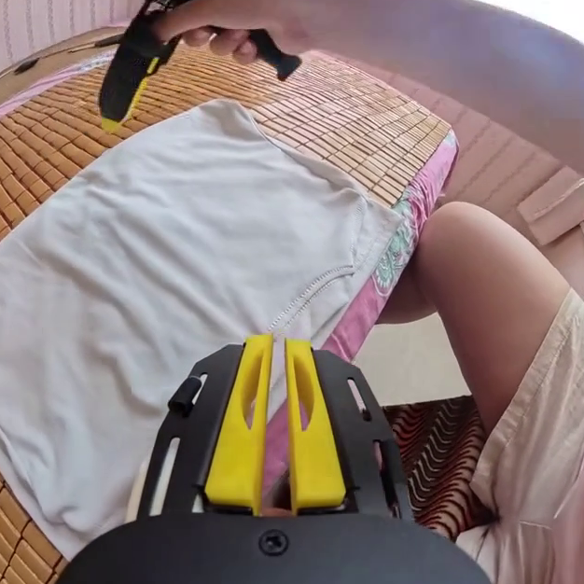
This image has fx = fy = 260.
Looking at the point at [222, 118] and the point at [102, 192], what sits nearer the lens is the point at [102, 192].
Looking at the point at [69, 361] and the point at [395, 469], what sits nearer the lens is the point at [395, 469].
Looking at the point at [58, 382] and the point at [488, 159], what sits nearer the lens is the point at [58, 382].
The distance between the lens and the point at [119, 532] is 0.034 meters.
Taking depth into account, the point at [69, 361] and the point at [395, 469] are 0.236 meters apart.
